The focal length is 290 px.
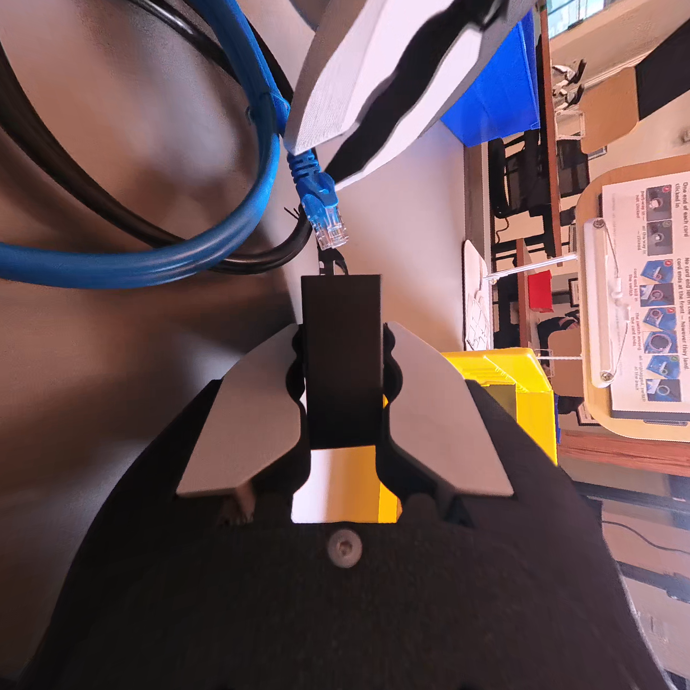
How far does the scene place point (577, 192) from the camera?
2.271m

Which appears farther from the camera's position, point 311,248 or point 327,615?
point 311,248

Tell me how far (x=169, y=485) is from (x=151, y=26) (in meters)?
0.163

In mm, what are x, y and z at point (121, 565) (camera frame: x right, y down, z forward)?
(-39, 39, 51)

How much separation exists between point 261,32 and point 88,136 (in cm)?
12.0

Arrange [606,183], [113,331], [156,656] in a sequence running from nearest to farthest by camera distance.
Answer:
[156,656] → [113,331] → [606,183]

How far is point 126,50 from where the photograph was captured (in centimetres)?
10.3

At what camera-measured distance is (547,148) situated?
1.638 m

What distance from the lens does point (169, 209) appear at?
0.113 m

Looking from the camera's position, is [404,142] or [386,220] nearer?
[404,142]

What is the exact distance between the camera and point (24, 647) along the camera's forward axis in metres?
0.078

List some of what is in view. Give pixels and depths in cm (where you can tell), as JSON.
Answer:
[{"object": "blue cord", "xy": [157, 261]}, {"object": "switch", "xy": [341, 358], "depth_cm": 8.6}]

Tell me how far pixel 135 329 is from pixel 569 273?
3.177 metres

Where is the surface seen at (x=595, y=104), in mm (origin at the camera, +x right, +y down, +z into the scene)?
(1361, -1306, 1574)

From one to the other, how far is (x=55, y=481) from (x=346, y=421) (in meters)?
0.087

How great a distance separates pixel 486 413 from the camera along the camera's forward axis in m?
0.081

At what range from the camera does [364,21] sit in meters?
0.083

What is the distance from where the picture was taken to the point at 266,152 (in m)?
0.108
